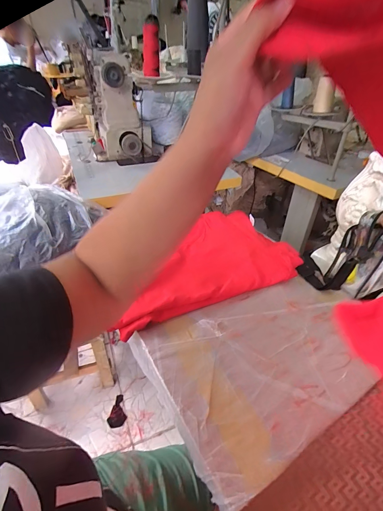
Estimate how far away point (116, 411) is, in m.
1.031
